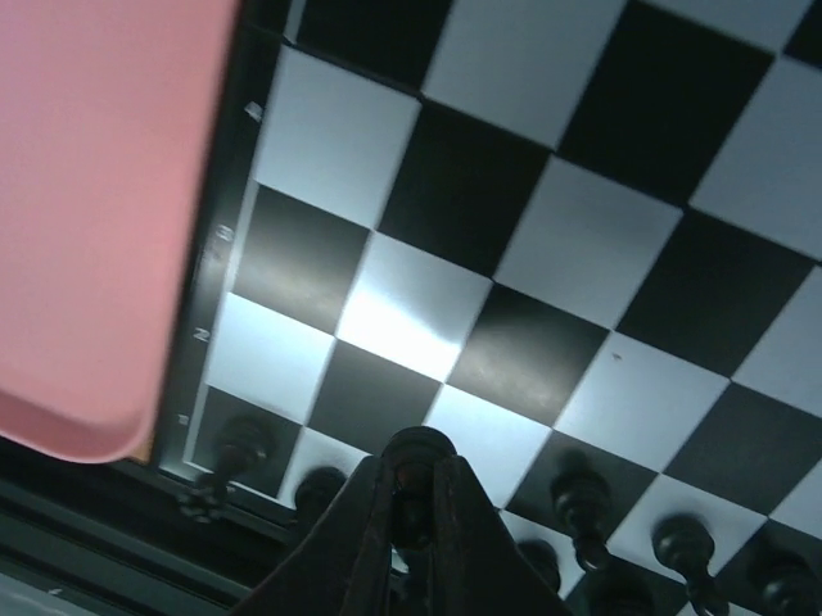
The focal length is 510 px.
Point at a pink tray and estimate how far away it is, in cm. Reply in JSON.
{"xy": [109, 82], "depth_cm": 13.4}
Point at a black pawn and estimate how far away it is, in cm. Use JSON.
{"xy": [581, 493], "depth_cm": 13.6}
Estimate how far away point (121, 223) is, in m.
0.15
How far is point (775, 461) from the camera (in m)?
0.13
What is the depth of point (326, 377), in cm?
14.1
